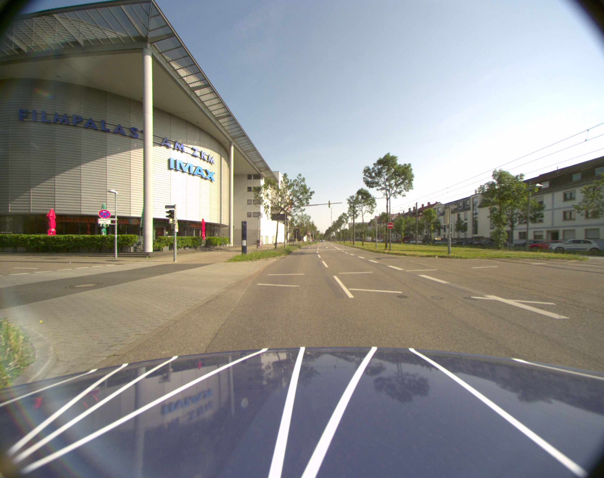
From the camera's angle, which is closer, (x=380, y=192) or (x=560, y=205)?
(x=380, y=192)

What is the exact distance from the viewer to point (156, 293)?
21.4 feet

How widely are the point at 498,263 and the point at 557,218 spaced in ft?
115

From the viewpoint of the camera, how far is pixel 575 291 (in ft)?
22.8

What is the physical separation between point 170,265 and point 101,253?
30.1 ft

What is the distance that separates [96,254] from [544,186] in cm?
6387

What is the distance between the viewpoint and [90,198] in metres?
21.1

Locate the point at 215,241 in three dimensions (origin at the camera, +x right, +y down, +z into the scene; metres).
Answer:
(-10.80, 0.01, 26.01)

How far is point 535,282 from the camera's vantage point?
857 centimetres

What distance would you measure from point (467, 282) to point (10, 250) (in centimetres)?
3203

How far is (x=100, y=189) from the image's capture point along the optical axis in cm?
2139

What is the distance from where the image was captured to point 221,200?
32896 mm

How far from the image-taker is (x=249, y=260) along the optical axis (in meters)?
14.6

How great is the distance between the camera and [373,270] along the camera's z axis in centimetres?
1293

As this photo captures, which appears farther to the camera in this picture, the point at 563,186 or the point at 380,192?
the point at 563,186

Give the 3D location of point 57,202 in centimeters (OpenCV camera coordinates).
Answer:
(-2347, -366, 2025)

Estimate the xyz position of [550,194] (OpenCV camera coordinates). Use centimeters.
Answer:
(4151, -778, 3560)

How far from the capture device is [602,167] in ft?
102

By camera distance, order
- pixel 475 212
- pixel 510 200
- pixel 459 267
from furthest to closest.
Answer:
pixel 475 212 → pixel 510 200 → pixel 459 267

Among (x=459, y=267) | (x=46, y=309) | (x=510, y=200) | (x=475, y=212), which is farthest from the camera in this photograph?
(x=475, y=212)

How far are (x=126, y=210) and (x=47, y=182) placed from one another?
6.44 meters

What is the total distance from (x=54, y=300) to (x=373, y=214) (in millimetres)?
36449

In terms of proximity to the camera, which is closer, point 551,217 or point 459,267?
point 459,267
